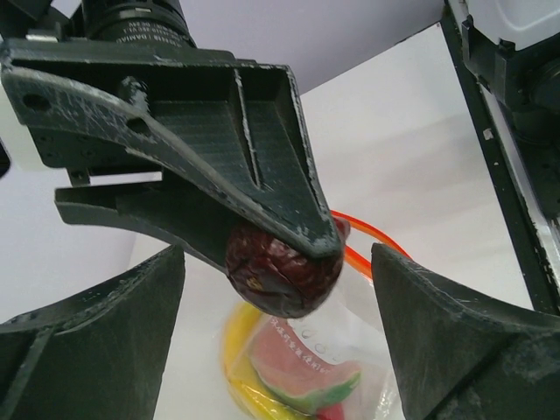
Q1. The yellow banana doesn't move. Which way, right or left, does the zip-top bag near 346,337 need to travel in the image to reach it?
(A) right
(B) left
A1. B

Q2. When the watermelon slice is moved to the dark red toy fruit near 280,282, is the motion up or down in the image?
(A) up
(B) down
A2. A

Q3. Moving the yellow banana so it sits at the dark red toy fruit near 280,282: farther from the camera, or closer to the camera?
(A) farther
(B) closer
A3. B

Q4. Is the zip-top bag near 346,337 farther from the camera or closer to it than the dark red toy fruit near 280,282?
(A) farther
(B) closer
A4. A

Q5. Camera-relative depth: does the dark red toy fruit near 280,282 move closer or farther to get to the watermelon slice?
(A) farther
(B) closer
A5. A

Q6. If we want the gripper farther from the watermelon slice, do we nudge it right or left?
(A) left
(B) right
A6. A

